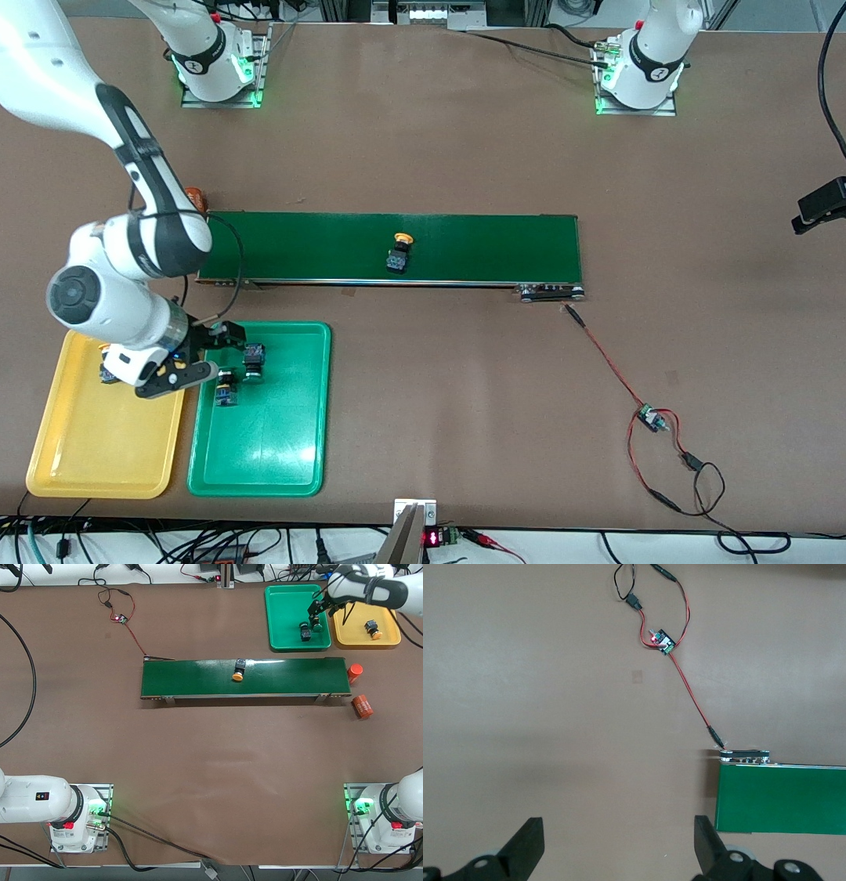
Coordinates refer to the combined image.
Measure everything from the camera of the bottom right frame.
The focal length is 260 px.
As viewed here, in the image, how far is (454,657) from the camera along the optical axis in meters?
0.564

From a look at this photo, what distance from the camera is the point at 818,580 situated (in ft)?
1.877

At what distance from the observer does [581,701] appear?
0.583 metres

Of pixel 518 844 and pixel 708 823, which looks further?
pixel 708 823

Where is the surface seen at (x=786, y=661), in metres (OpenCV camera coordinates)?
(0.348, -0.149, 0.589)

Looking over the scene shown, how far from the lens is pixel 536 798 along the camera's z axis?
1.976ft

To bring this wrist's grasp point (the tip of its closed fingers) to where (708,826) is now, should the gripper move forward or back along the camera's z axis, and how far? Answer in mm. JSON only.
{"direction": "back", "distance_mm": 31}

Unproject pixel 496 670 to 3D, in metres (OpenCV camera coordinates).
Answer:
(-0.314, -0.123, 0.570)

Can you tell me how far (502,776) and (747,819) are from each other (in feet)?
1.845

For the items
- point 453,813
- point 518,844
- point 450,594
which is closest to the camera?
point 518,844

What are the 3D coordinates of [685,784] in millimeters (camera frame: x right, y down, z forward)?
(117, 141, 612)

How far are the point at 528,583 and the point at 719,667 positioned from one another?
46.3 centimetres

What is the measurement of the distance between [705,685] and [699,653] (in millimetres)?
74

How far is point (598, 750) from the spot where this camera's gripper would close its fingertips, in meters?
0.439

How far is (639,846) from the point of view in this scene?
624mm

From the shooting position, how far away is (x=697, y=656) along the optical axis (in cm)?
58.1

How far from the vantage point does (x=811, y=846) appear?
63.9 centimetres

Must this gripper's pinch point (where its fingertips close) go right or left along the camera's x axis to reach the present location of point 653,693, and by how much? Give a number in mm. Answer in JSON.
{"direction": "right", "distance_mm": 48}

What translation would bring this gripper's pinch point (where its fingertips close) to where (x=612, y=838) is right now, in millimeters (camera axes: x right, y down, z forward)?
(-49, 214, 455)

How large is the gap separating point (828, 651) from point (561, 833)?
0.761 m

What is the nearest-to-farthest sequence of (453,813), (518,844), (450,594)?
(518,844) < (450,594) < (453,813)

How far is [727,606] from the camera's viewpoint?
571 mm

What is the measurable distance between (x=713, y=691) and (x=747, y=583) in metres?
0.251

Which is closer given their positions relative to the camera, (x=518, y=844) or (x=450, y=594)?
(x=518, y=844)

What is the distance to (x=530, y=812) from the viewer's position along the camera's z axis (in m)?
0.605

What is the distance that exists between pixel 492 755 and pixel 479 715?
0.097 meters
